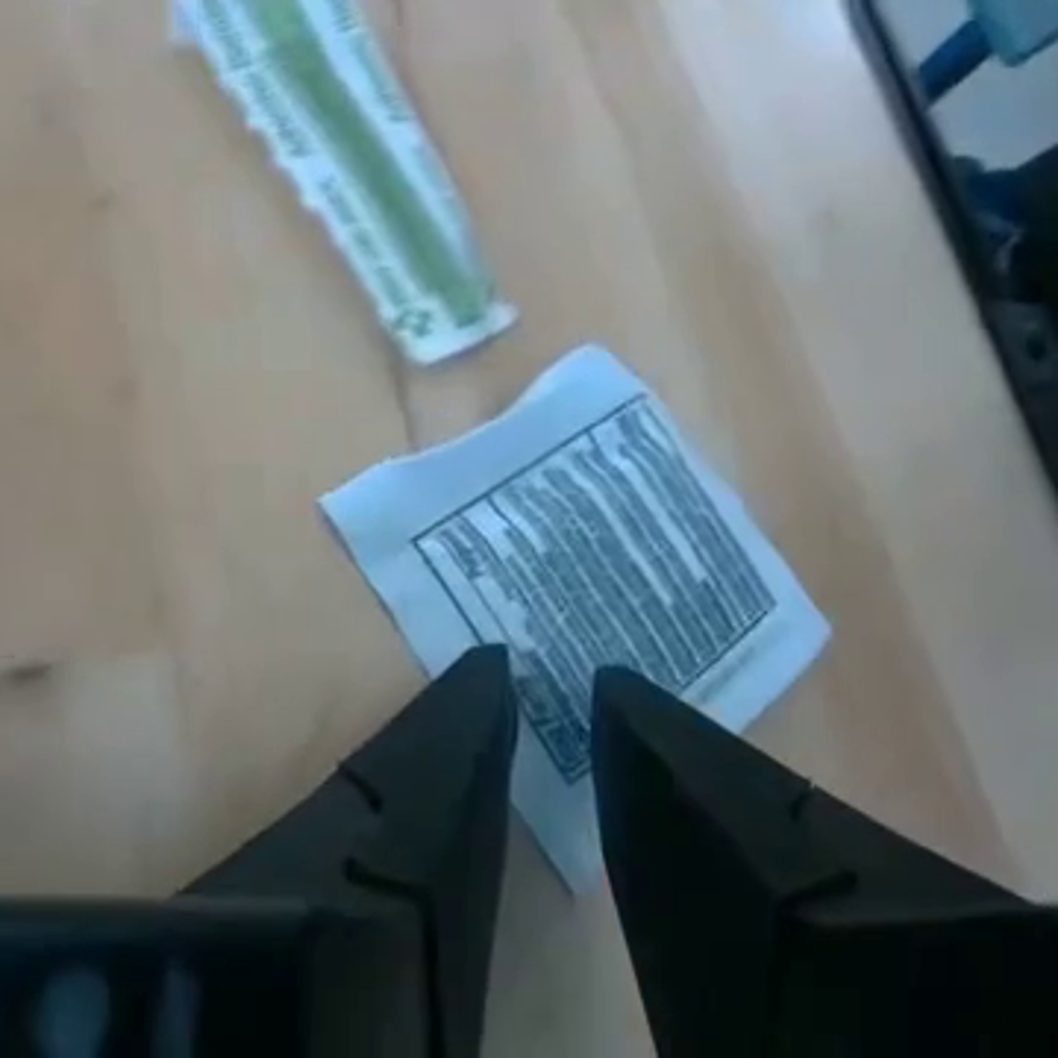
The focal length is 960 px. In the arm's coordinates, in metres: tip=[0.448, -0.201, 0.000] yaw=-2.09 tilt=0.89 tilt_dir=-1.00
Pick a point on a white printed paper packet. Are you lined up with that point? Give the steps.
White printed paper packet: pixel (551, 539)
Where the gripper would land, going straight down: (522, 707)
Gap right in the image ≈ 0.003 m
Gap up in the image ≈ 0.020 m
Image right, in the arm's axes = (cos(yaw), sin(yaw)) = (cos(-2.09), sin(-2.09)) = (-0.496, -0.868)
Image up, in the arm's axes = (-sin(yaw), cos(yaw)) = (0.868, -0.496)
Move = gap right * image right + gap up * image up = 0.003 * (-0.496, -0.868) + 0.020 * (0.868, -0.496) = (0.016, -0.013) m
Target = tip + move = (0.448, -0.201) + (0.016, -0.013) = (0.464, -0.214) m
Distance to move = sqrt(0.016^2 + (-0.013)^2) = 0.021 m
Lined up (within 0.02 m)? 0.021 >= 0.02, so no
